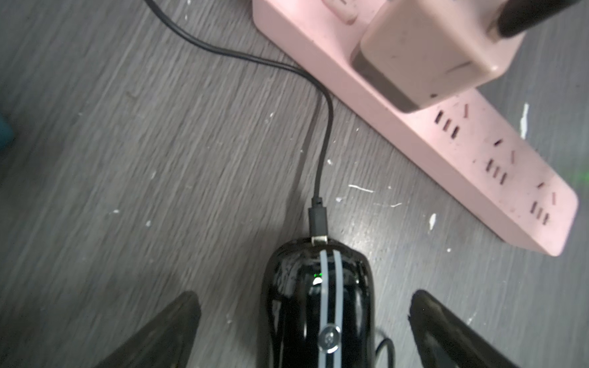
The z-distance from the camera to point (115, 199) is 10.5 cm.
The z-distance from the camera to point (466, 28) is 6.5 cm.
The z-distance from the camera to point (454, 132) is 12.1 cm.
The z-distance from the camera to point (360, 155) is 13.5 cm.
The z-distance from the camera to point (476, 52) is 6.7 cm.
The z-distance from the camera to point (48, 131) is 9.9 cm.
